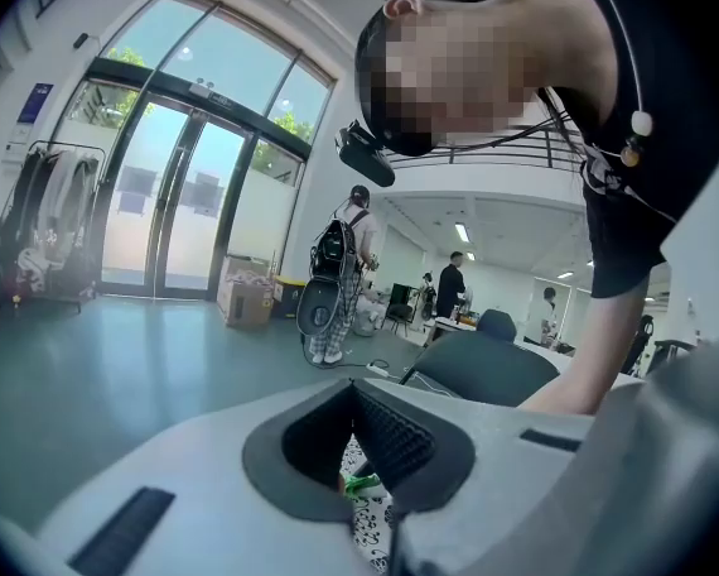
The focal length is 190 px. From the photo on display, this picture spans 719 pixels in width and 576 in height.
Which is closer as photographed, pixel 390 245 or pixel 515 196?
pixel 515 196

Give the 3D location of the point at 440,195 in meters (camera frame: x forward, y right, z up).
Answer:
(2.655, 1.262, 1.420)

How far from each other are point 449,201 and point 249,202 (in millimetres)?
3345

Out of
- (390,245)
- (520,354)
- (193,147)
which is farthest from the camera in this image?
(390,245)

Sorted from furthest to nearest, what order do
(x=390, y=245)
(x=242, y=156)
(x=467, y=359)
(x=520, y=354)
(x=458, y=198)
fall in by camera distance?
(x=390, y=245) → (x=458, y=198) → (x=242, y=156) → (x=467, y=359) → (x=520, y=354)

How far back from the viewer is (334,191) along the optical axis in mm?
2940

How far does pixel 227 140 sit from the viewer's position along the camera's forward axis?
173.1 centimetres

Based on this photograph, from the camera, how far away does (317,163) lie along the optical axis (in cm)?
254.3

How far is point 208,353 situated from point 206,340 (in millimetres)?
207

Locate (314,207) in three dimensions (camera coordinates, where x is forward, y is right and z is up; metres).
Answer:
(2.739, -0.678, 1.236)

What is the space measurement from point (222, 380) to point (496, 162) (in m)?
3.93

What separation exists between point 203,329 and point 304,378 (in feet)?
3.56

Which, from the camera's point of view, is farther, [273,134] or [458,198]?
[458,198]

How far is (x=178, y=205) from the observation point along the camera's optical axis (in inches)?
61.00

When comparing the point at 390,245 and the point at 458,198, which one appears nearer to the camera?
the point at 458,198

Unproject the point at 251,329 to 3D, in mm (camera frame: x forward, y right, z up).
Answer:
(1798, -1128, -436)

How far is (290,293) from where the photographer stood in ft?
7.76

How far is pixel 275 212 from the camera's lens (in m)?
2.54

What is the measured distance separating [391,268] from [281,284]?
338.4 cm

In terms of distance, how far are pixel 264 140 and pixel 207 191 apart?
1095 millimetres

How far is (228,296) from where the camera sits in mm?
1694

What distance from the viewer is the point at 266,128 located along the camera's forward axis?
1.99m

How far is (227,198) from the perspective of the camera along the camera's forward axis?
1.97 metres
